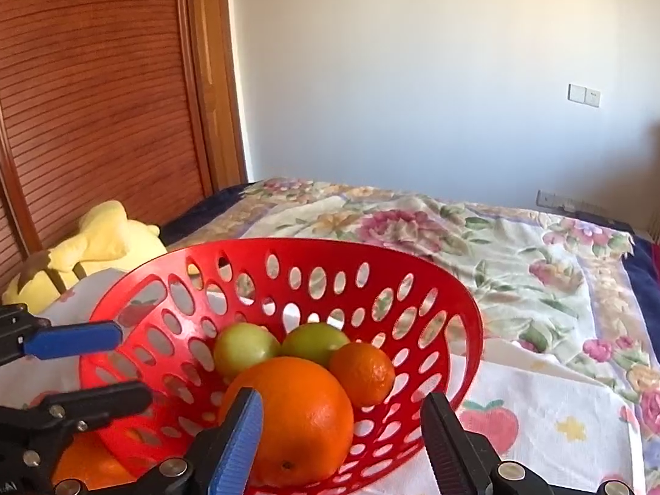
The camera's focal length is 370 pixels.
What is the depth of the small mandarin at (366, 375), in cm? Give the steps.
Physical span ≈ 4.6 cm
Edges: (345, 344), (384, 401)
Apparent span = √((384 − 345)² + (401 − 344)²) = 69 px
Distance from the camera = focal length × physical span / apparent span = 370 × 4.6 / 69 = 24.7 cm
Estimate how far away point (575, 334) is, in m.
0.698
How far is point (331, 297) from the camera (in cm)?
31.4
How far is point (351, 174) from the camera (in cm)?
213.0
